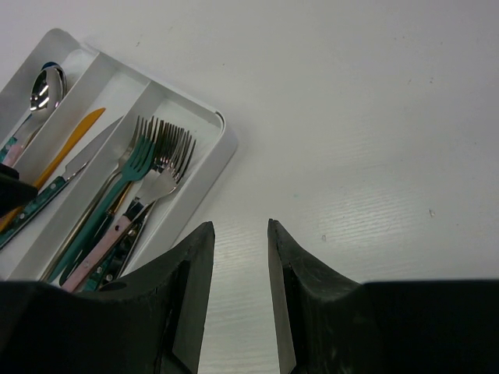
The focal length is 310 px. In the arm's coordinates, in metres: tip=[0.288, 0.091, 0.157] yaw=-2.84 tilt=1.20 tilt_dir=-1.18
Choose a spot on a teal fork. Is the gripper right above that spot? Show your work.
Teal fork: at (139, 163)
Where the gripper would land: (280, 256)
Offset right in the image ≈ -0.136 m
Offset up in the image ≈ 0.096 m
Image right, in the arm's axes = (cos(yaw), sin(yaw)) = (cos(-2.84), sin(-2.84)) = (-0.955, -0.297)
Image up, in the arm's axes = (-sin(yaw), cos(yaw)) = (0.297, -0.955)
Move = offset right · image right + offset up · image up = -0.136 · (-0.955, -0.297) + 0.096 · (0.297, -0.955) = (0.158, -0.051) m
Goal = tip + move = (0.288, 0.091) + (0.158, -0.051) = (0.446, 0.040) m
Length of the move = √(0.158² + (-0.051)²) = 0.166 m
Lined up (within 0.02 m)? 0.166 ≥ 0.02, so no
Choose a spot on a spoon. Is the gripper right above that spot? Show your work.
Spoon: at (49, 87)
Where the gripper would land: (280, 256)
Offset right in the image ≈ -0.244 m
Offset up in the image ≈ 0.189 m
Image right, in the arm's axes = (cos(yaw), sin(yaw)) = (cos(-2.84), sin(-2.84)) = (-0.955, -0.297)
Image up, in the arm's axes = (-sin(yaw), cos(yaw)) = (0.297, -0.955)
Move = offset right · image right + offset up · image up = -0.244 · (-0.955, -0.297) + 0.189 · (0.297, -0.955) = (0.289, -0.108) m
Goal = tip + move = (0.288, 0.091) + (0.289, -0.108) = (0.577, -0.017) m
Length of the move = √(0.289² + (-0.108)²) = 0.309 m
Lined up (within 0.02 m)? 0.309 ≥ 0.02, so no
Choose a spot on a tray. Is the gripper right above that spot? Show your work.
Tray: at (101, 81)
Where the gripper would land: (280, 256)
Offset right in the image ≈ -0.191 m
Offset up in the image ≈ 0.200 m
Image right, in the arm's axes = (cos(yaw), sin(yaw)) = (cos(-2.84), sin(-2.84)) = (-0.955, -0.297)
Image up, in the arm's axes = (-sin(yaw), cos(yaw)) = (0.297, -0.955)
Move = offset right · image right + offset up · image up = -0.191 · (-0.955, -0.297) + 0.200 · (0.297, -0.955) = (0.242, -0.134) m
Goal = tip + move = (0.288, 0.091) + (0.242, -0.134) = (0.530, -0.043) m
Length of the move = √(0.242² + (-0.134)²) = 0.277 m
Lined up (within 0.02 m)? 0.277 ≥ 0.02, so no
